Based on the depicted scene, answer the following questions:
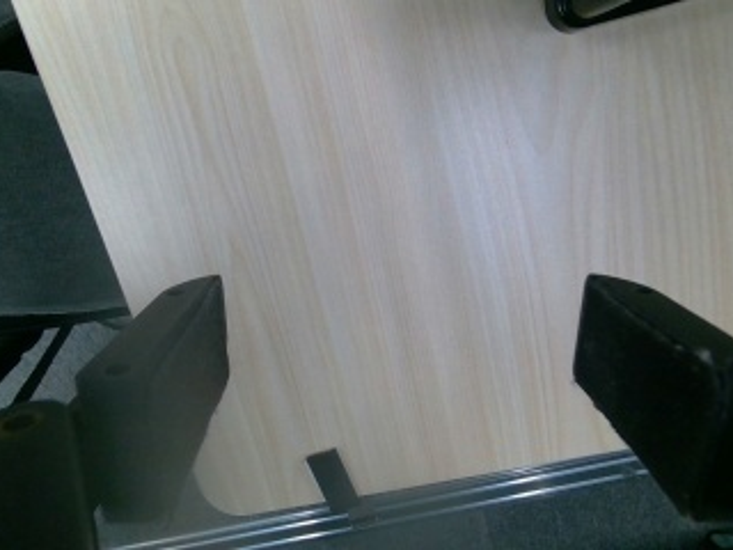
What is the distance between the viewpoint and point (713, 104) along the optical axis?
249mm

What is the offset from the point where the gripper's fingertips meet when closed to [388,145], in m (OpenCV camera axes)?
(0.004, -0.073, 0.143)

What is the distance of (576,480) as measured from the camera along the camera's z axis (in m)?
1.08

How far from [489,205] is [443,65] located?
75 millimetres

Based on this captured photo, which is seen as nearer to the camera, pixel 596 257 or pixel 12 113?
pixel 596 257

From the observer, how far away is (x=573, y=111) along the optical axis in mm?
251

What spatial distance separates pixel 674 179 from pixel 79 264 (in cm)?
38.5

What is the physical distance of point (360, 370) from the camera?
0.29m

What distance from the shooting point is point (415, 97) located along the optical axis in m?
0.25

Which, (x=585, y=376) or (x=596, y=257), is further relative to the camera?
(x=596, y=257)

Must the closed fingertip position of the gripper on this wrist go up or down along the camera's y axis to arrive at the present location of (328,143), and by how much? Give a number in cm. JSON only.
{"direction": "up", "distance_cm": 7.4}

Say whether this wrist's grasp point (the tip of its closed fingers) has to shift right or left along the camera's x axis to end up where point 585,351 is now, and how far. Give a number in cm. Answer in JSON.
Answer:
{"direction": "right", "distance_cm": 3.5}

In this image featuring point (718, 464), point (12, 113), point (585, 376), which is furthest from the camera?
point (12, 113)

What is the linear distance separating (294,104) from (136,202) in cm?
9.9

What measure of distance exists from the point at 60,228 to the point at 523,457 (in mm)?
350

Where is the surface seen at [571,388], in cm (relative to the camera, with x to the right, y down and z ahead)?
(12.4, 6.9, 30.2)

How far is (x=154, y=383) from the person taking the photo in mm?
67

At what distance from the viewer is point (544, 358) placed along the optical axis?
295 millimetres

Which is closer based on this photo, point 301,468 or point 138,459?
point 138,459

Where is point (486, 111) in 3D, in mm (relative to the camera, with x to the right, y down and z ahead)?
(61, -83, 251)

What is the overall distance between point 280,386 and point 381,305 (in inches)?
3.05

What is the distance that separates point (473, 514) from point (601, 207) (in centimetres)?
102.5

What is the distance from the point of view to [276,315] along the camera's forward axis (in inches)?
11.09

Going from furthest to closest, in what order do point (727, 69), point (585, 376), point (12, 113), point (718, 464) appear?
1. point (12, 113)
2. point (727, 69)
3. point (585, 376)
4. point (718, 464)

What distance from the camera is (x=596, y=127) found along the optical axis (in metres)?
0.25

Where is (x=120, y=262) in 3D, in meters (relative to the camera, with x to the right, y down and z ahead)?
(-0.136, -0.007, 0.271)

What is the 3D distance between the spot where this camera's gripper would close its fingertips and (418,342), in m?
0.18
